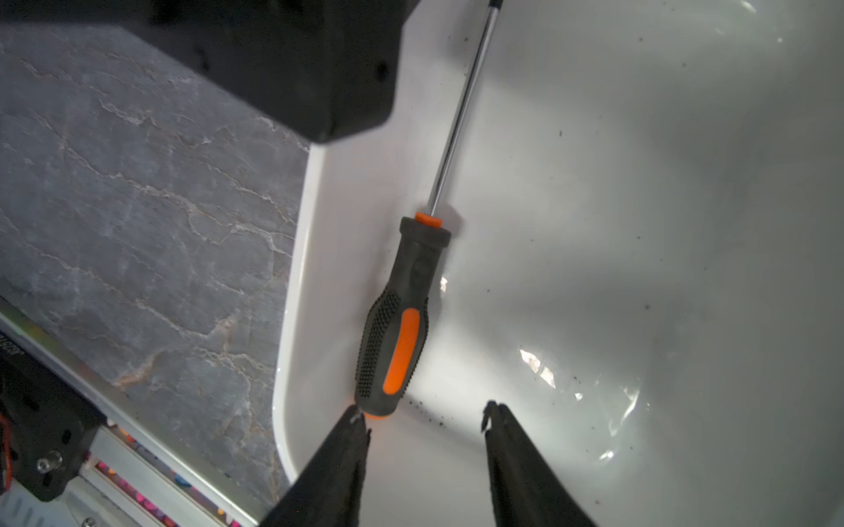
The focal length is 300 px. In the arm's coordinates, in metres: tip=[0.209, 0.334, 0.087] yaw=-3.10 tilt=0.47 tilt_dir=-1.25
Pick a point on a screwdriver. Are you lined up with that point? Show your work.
Screwdriver: at (397, 328)
Spot straight below the gripper: (441, 353)
Error right in the image ~ -0.018 m
Error up in the image ~ 0.020 m
Image right, in the arm's axes = (cos(yaw), sin(yaw)) = (cos(-3.10), sin(-3.10)) = (-0.999, -0.042)
Image up, in the arm's axes = (-sin(yaw), cos(yaw)) = (0.042, -0.999)
Move = error right * image right + error up * image up = -0.018 * (-0.999, -0.042) + 0.020 * (0.042, -0.999) = (0.019, -0.019) m
New position = tip + move = (0.209, 0.334) + (0.019, -0.019) = (0.228, 0.315) m
Length of the move = sqrt(0.019**2 + (-0.019)**2) = 0.027 m
Lined up (within 0.02 m)? 0.027 >= 0.02, so no
